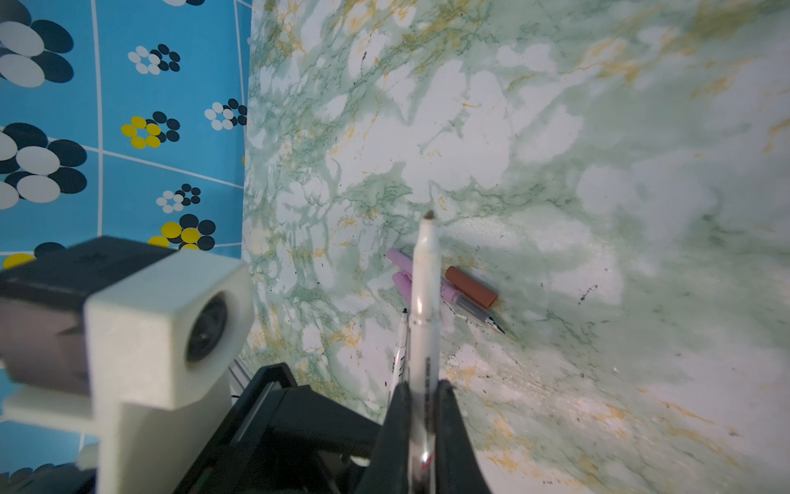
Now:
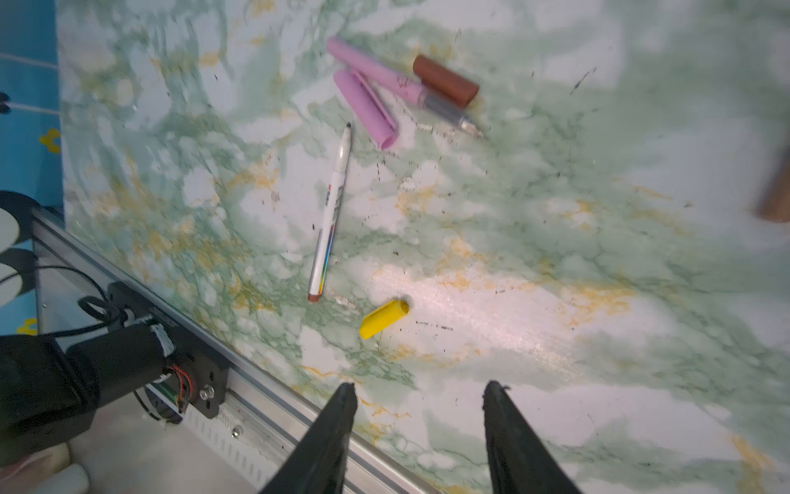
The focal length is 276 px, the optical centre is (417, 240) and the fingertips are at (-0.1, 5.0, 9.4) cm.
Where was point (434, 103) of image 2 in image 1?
[464, 304]
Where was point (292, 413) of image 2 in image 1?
out of view
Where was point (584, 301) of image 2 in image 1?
out of view
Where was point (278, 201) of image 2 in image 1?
[361, 358]
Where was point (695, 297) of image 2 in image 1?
out of view
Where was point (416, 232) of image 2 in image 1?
[464, 405]
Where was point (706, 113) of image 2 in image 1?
[724, 336]
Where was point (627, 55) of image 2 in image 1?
[624, 277]
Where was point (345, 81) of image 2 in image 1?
[399, 280]
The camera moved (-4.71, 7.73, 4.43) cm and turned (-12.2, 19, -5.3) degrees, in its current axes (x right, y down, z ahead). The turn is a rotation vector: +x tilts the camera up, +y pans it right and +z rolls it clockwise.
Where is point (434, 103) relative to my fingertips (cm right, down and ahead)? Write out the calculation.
Same point in image 1: (464, 304)
Lens distortion: small, but non-square pixels can throw off triangulation
Depth by eye ≈ 16.5 cm
Right of the camera ≈ 1.0 cm
Down from the camera ≈ -7.7 cm
From the fingertips = (right, down, depth) − fingertips = (1.0, -7.7, 16.5) − (-0.1, 5.0, 9.4) = (1.1, -12.7, 7.1) cm
Between the fingers? no
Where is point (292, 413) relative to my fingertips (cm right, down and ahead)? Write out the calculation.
Same point in image 1: out of view, so can't triangulate
Depth by eye ≈ 26.0 cm
Right of the camera ≈ -11.8 cm
Down from the camera ≈ 15.4 cm
From the fingertips = (right, down, depth) − fingertips = (-11.8, 15.4, 26.0) − (-0.1, 5.0, 9.4) = (-11.7, 10.4, 16.6) cm
Between the fingers? no
